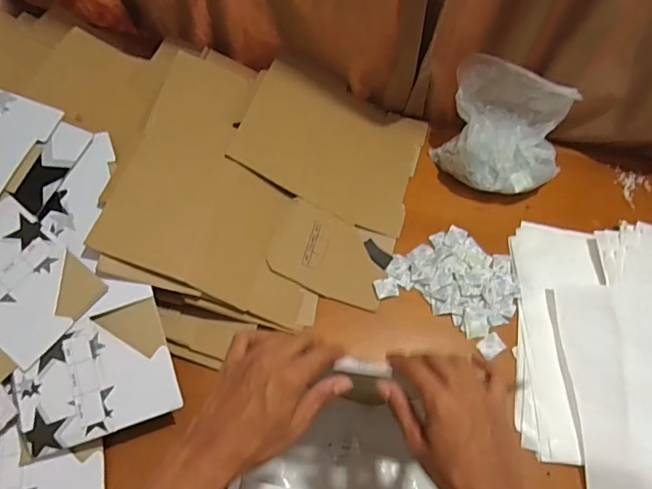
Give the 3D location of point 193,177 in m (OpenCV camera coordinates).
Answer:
(-0.199, -0.101, 0.730)

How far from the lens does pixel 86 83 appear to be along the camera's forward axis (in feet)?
2.642

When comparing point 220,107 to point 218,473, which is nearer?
point 218,473

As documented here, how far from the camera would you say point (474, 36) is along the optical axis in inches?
31.56

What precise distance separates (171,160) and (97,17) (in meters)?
0.601

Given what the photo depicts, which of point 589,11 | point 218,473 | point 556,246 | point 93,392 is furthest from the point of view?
point 556,246

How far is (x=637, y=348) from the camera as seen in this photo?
71.6cm

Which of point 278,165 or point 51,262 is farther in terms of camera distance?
point 278,165

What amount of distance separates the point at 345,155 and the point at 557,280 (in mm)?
405

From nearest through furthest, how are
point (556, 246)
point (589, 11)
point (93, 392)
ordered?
point (93, 392) < point (589, 11) < point (556, 246)

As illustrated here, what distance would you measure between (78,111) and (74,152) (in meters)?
0.119

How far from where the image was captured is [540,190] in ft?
2.870

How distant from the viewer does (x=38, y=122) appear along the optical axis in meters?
0.717

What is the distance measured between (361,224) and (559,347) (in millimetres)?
353

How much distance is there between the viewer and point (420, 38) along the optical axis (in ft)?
2.436

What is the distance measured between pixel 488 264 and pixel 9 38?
0.870 metres

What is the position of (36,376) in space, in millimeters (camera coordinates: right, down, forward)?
(-359, 164, 605)

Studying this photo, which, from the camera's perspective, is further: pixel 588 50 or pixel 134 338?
pixel 588 50

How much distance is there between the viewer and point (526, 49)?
0.784m

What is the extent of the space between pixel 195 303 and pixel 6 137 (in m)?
0.364

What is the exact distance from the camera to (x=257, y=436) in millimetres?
375

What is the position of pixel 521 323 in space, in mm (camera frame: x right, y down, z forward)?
(296, 120, 740)

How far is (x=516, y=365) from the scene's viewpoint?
71.1 cm
